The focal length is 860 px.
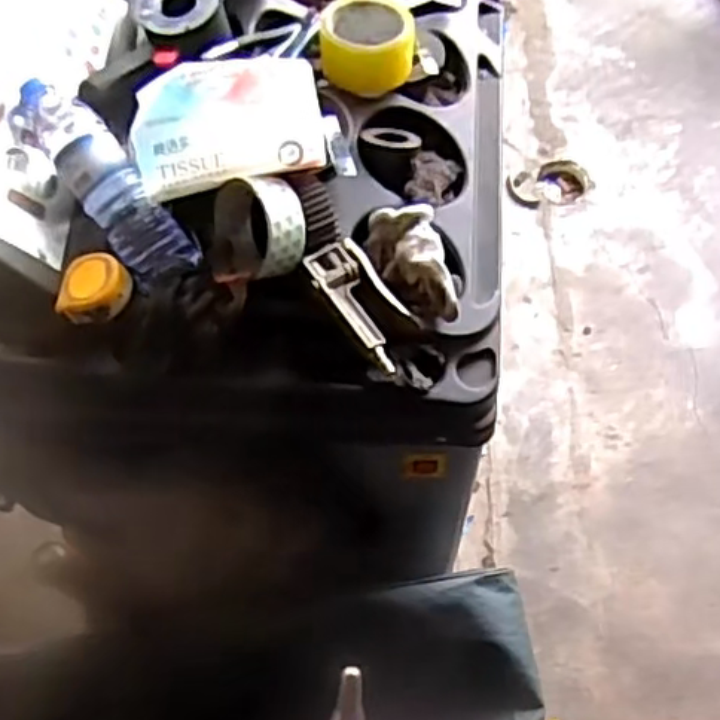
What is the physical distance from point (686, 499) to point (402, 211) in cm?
90.7

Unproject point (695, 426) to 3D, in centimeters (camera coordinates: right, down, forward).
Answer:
(60.0, 12.0, 151.2)

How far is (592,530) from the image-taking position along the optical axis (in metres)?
1.428

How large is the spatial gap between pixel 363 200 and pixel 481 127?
0.178 m

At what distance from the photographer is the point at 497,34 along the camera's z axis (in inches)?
39.00

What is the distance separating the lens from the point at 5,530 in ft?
5.234

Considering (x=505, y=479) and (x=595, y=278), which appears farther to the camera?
(x=595, y=278)

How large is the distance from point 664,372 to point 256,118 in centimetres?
105.5

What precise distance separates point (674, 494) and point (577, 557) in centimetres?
21.1

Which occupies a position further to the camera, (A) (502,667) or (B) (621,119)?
(B) (621,119)

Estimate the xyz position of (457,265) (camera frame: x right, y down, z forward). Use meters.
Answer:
(0.093, -0.086, 0.831)

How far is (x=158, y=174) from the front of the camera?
0.769 metres

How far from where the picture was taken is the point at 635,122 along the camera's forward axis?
191.3 cm

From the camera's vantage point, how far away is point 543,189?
1795 mm

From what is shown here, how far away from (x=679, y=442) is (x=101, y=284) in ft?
3.596

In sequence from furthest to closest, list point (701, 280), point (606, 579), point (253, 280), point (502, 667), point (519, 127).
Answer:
1. point (519, 127)
2. point (701, 280)
3. point (606, 579)
4. point (502, 667)
5. point (253, 280)

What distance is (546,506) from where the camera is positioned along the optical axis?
1.448 m

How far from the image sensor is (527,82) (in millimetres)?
1952

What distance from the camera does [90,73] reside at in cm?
90.4

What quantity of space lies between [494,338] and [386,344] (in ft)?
0.409

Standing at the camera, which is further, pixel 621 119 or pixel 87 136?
pixel 621 119

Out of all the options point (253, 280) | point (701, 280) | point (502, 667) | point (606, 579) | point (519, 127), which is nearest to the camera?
point (253, 280)

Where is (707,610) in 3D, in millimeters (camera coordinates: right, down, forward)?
(572, 411, 1348)
